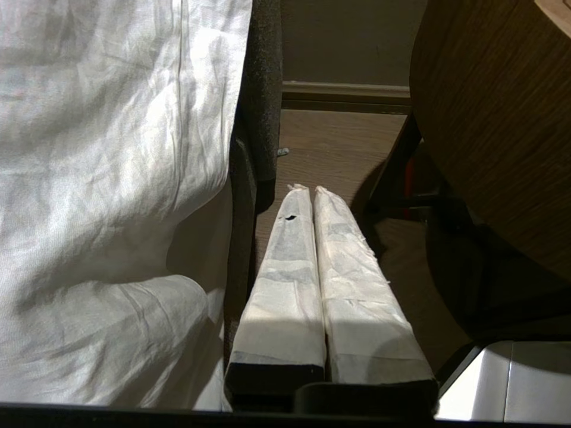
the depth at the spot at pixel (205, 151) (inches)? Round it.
8 inches.
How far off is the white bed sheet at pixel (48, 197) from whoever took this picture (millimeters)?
Approximately 136 millimeters.
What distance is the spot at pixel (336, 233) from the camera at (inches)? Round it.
The depth is 4 inches.
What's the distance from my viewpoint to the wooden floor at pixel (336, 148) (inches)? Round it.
The wooden floor at pixel (336, 148) sits about 32 inches away.
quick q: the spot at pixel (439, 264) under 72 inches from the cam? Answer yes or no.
Yes
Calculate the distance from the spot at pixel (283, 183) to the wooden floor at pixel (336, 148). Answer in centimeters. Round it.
Roughly 13 centimeters in a straight line.
